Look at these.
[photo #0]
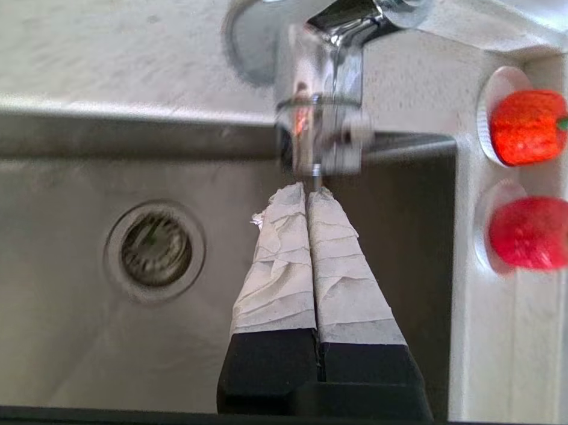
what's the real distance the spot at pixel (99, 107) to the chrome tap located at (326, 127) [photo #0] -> 125 mm.
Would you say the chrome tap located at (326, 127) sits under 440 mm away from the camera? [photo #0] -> Yes.
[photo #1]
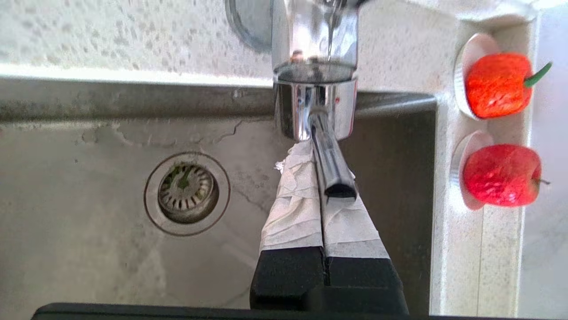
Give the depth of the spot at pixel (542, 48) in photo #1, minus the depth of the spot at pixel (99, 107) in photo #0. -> 147 mm.
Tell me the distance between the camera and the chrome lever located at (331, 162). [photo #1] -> 118 mm.
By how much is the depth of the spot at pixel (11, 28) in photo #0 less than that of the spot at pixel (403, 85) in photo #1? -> 141 mm.
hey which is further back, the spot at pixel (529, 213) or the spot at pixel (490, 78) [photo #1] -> The spot at pixel (529, 213).
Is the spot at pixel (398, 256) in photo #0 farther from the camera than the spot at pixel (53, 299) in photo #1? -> Yes.
